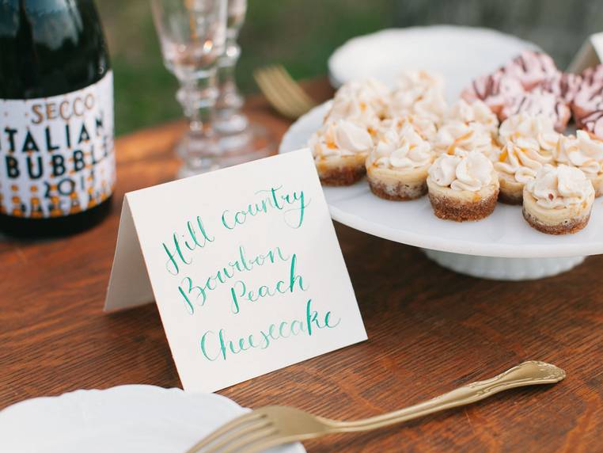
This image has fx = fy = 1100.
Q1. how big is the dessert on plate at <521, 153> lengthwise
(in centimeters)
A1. I'd put the dessert on plate at <521, 153> at 5.8 centimeters.

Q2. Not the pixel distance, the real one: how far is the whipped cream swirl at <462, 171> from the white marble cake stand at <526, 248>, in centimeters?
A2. roughly 6.5 centimeters

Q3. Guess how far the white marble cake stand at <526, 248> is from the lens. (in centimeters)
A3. The white marble cake stand at <526, 248> sits about 63.0 centimeters away.

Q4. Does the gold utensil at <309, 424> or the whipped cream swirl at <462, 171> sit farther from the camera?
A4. The farther one is the whipped cream swirl.

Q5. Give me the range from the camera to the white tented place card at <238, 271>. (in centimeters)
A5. Depth: 63.2 centimeters.

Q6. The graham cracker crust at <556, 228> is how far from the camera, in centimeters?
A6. Close to 64.5 centimeters.

